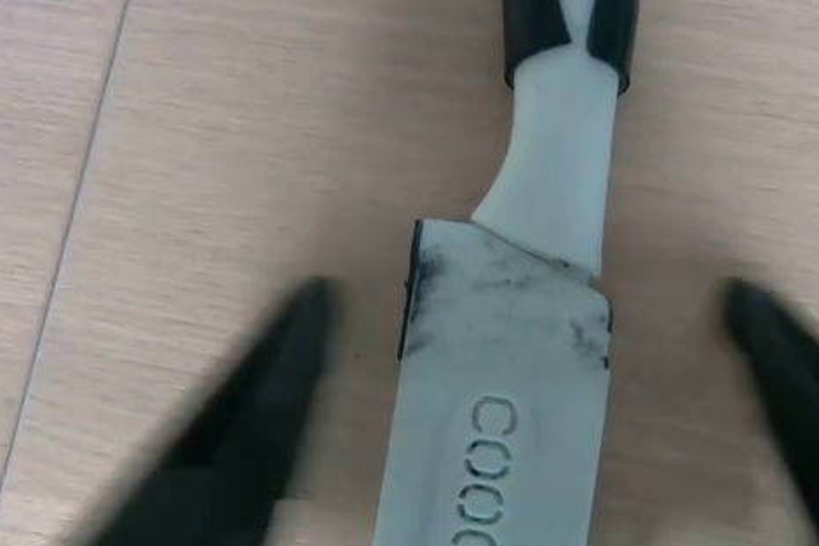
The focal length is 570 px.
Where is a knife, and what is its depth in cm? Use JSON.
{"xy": [500, 407], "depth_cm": 11.9}
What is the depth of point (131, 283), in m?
0.14
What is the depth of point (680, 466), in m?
0.14
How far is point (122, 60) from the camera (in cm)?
15.6
